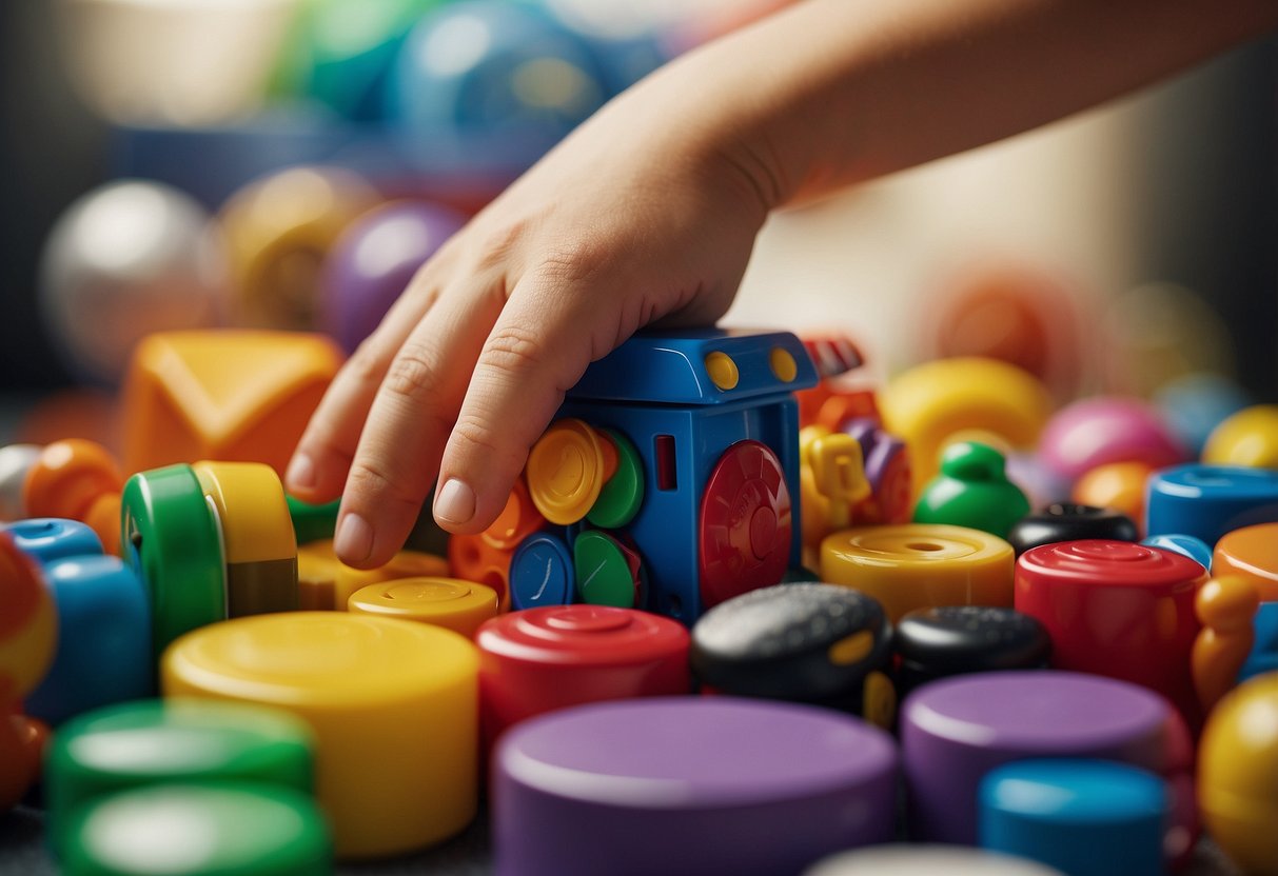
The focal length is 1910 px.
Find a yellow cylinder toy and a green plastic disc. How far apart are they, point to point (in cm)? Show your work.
Yellow cylinder toy: pixel (355, 714), depth ~ 31.4 cm
Green plastic disc: pixel (173, 752), depth ~ 29.6 cm
Difference in the image plane ~ 2.6 cm
Depth difference = 31.4 - 29.6 = 1.8 cm
Distance = sqrt(difference in the image plane**2 + depth difference**2) = sqrt(2.6**2 + 1.8**2) = 3.2 cm
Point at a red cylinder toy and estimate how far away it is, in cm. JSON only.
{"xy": [575, 659], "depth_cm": 33.1}
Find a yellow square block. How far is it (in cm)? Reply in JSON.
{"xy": [222, 397], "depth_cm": 50.6}
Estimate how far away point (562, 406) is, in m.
0.417
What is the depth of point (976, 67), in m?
0.457
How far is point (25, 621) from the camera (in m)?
0.320
